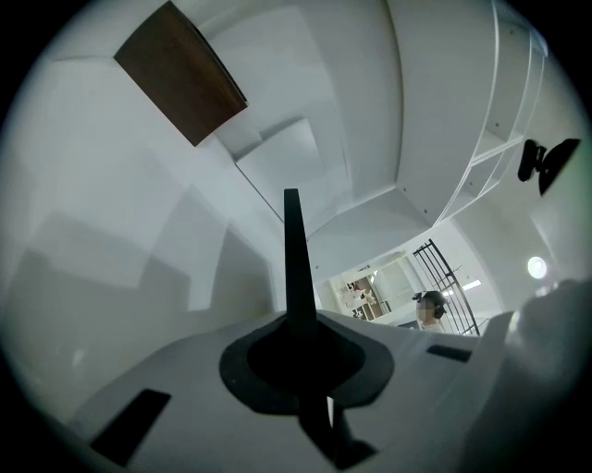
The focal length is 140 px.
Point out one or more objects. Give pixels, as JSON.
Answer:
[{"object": "distant person", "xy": [428, 310]}]

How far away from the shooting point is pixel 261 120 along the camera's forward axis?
25.4cm

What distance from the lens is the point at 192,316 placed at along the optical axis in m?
0.084

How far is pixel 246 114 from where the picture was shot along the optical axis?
23.0 cm

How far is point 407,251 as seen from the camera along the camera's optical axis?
142.3 centimetres

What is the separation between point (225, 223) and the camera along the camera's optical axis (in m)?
0.174

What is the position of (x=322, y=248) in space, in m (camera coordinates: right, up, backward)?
(0.096, -0.037, -0.552)

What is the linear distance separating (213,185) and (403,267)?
4.175 metres

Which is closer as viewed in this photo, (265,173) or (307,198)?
(265,173)

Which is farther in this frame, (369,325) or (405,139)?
(405,139)

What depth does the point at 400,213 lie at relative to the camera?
478 mm

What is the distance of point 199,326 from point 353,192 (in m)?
0.582

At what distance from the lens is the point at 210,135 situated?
0.212m

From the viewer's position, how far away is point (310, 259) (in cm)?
55.2

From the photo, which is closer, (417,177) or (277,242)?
(277,242)

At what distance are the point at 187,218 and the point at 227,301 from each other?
91 mm

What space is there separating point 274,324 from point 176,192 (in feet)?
0.493

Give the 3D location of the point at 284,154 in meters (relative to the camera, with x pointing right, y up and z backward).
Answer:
(-0.034, 0.208, -0.314)
